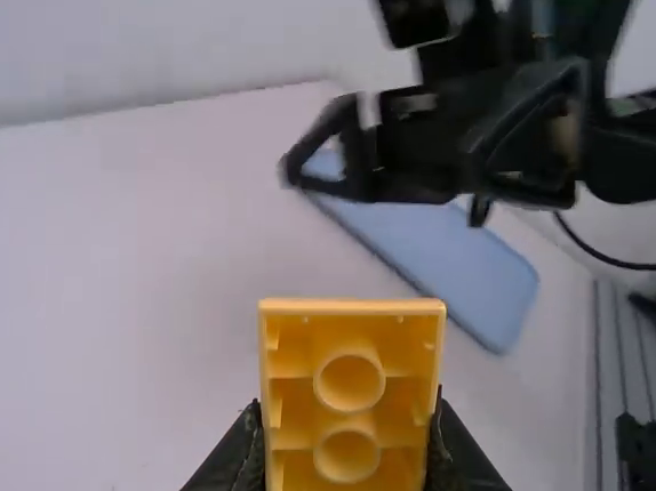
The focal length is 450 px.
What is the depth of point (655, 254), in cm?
75.8
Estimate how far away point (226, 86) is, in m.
0.692
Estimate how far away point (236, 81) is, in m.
0.704
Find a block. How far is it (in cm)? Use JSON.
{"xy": [349, 412], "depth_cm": 7.8}
